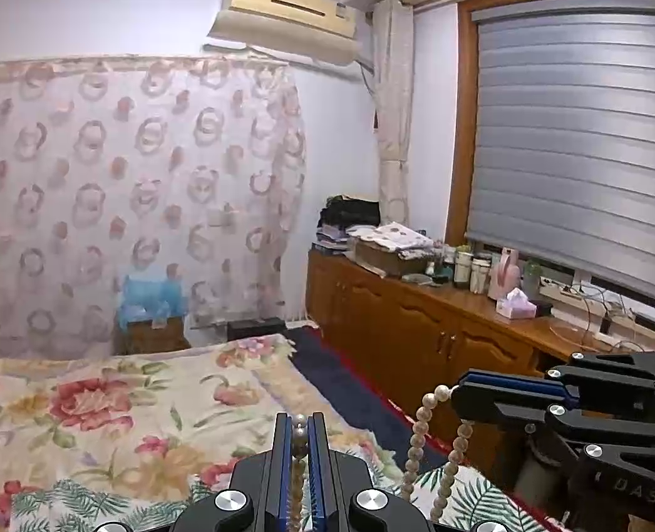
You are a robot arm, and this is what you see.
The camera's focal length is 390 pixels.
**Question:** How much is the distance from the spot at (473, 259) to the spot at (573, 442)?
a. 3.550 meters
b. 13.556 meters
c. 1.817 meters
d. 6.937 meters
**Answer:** c

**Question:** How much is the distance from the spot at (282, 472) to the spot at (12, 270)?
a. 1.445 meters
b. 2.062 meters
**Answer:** b

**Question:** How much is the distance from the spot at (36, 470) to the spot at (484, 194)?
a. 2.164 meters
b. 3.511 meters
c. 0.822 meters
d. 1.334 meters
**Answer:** a

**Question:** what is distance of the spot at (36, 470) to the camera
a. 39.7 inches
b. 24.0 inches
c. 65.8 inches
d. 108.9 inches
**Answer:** b

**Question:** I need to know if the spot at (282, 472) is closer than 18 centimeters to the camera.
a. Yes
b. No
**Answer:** a

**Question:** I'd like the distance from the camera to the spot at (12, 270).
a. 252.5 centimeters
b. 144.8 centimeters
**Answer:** b

